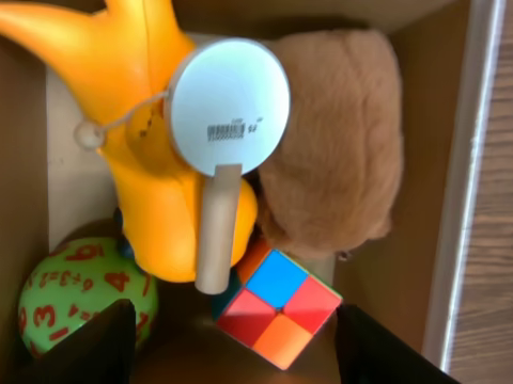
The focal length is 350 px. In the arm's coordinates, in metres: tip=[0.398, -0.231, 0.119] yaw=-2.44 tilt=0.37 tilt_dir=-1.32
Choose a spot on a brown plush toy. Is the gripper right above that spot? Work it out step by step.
Brown plush toy: at (333, 166)
Where the gripper would land: (219, 271)
Error right in the picture ~ 0.043 m
Error up in the picture ~ 0.040 m
Picture right, in the arm's axes = (cos(yaw), sin(yaw)) = (cos(-2.44), sin(-2.44)) = (-0.764, -0.645)
Picture up, in the arm's axes = (-sin(yaw), cos(yaw)) = (0.645, -0.764)
Move = error right * picture right + error up * picture up = 0.043 * (-0.764, -0.645) + 0.040 * (0.645, -0.764) = (-0.007, -0.058) m
Goal = tip + move = (0.398, -0.231) + (-0.007, -0.058) = (0.391, -0.289) m
Distance to move = sqrt((-0.007)**2 + (-0.058)**2) = 0.058 m
Lined up (within 0.02 m)? 0.058 >= 0.02, so no
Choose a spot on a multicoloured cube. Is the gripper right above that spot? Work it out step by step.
Multicoloured cube: at (276, 304)
Where the gripper would land: (219, 271)
Error right in the picture ~ 0.033 m
Error up in the picture ~ -0.032 m
Picture right, in the arm's axes = (cos(yaw), sin(yaw)) = (cos(-2.44), sin(-2.44)) = (-0.764, -0.645)
Picture up, in the arm's axes = (-sin(yaw), cos(yaw)) = (0.645, -0.764)
Move = error right * picture right + error up * picture up = 0.033 * (-0.764, -0.645) + (-0.032) * (0.645, -0.764) = (-0.046, 0.003) m
Goal = tip + move = (0.398, -0.231) + (-0.046, 0.003) = (0.352, -0.228) m
Distance to move = sqrt((-0.046)**2 + 0.003**2) = 0.046 m
Lined up (within 0.02 m)? 0.046 >= 0.02, so no
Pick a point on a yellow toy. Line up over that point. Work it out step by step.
Yellow toy: at (114, 51)
Where the gripper would land: (219, 271)
Error right in the picture ~ -0.038 m
Error up in the picture ~ 0.082 m
Picture right, in the arm's axes = (cos(yaw), sin(yaw)) = (cos(-2.44), sin(-2.44)) = (-0.764, -0.645)
Picture up, in the arm's axes = (-sin(yaw), cos(yaw)) = (0.645, -0.764)
Move = error right * picture right + error up * picture up = -0.038 * (-0.764, -0.645) + 0.082 * (0.645, -0.764) = (0.082, -0.038) m
Goal = tip + move = (0.398, -0.231) + (0.082, -0.038) = (0.480, -0.269) m
Distance to move = sqrt(0.082**2 + (-0.038)**2) = 0.090 m
Already lined up (within 0.02 m)? 0.090 >= 0.02, so no
